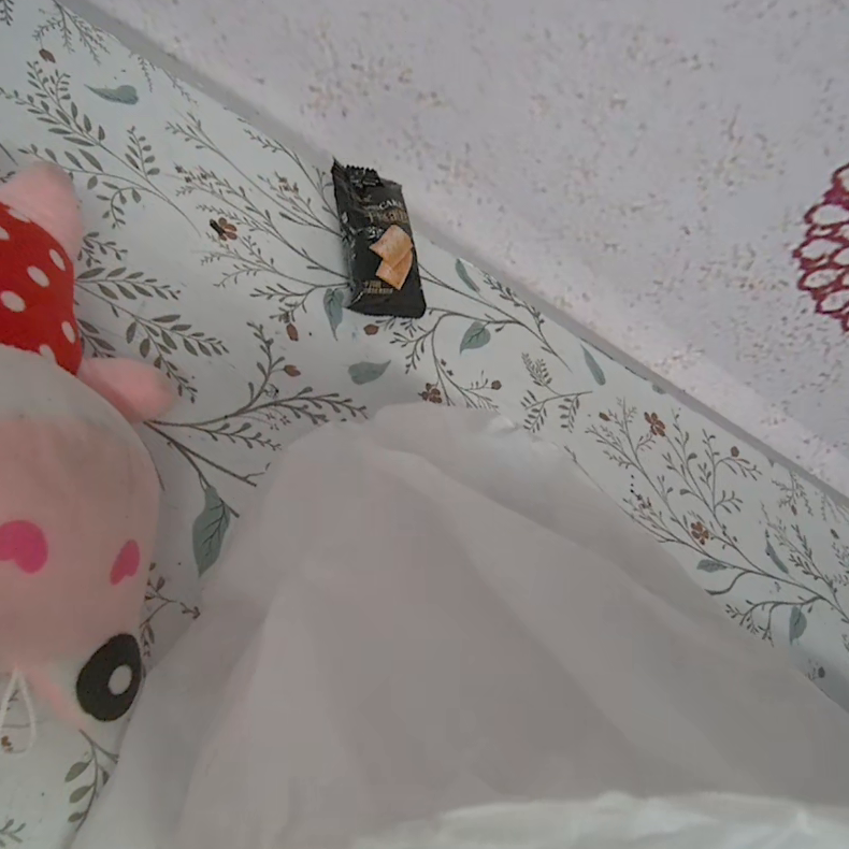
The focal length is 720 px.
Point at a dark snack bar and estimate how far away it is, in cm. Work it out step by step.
Position in the image: (365, 193)
Endpoints: (370, 169), (387, 316)
Size in the image = sqrt((387 - 370)^2 + (316 - 169)^2) = 148 px
Actual size ≈ 8.4 cm
Depth = focal length * actual size / size in the image = 720 * 8.4 / 148 = 40.9 cm
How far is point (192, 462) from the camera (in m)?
0.329
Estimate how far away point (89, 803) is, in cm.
25.6
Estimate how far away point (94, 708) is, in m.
0.245
